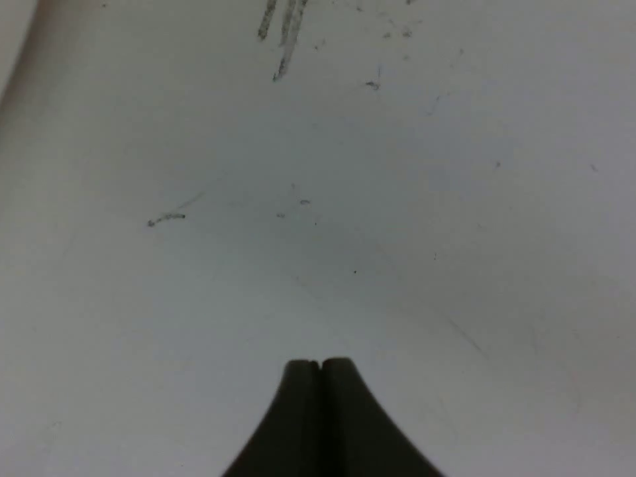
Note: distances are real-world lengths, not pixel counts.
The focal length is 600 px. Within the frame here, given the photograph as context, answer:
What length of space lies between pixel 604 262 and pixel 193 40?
0.733ft

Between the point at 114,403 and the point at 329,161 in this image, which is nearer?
the point at 114,403

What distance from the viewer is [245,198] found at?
0.269m

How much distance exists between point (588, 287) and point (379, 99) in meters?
0.135

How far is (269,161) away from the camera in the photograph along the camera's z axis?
0.904ft

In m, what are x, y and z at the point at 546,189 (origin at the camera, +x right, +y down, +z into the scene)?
(0.112, -0.024, 0.301)

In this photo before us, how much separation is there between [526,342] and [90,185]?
0.208m

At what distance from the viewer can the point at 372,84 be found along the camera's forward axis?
29.5 centimetres

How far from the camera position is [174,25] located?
281mm

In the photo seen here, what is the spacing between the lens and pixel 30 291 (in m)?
0.241

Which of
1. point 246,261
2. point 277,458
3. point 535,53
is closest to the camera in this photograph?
point 277,458

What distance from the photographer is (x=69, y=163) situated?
25.7cm

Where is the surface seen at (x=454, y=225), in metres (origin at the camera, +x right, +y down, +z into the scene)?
(0.064, -0.006, 0.287)

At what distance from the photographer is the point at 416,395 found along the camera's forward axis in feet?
0.869

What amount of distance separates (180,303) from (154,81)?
0.102m

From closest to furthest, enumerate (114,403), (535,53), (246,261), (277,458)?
(277,458)
(114,403)
(246,261)
(535,53)

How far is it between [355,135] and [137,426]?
0.161 meters

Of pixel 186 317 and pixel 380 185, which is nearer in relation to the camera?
pixel 186 317

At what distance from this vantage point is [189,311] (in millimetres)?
252

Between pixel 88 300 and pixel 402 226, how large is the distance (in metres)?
0.143

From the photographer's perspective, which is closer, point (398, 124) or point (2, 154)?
point (2, 154)

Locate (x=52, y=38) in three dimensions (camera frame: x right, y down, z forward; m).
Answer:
(-0.119, -0.089, 0.267)

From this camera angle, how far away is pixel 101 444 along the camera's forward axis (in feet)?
0.765
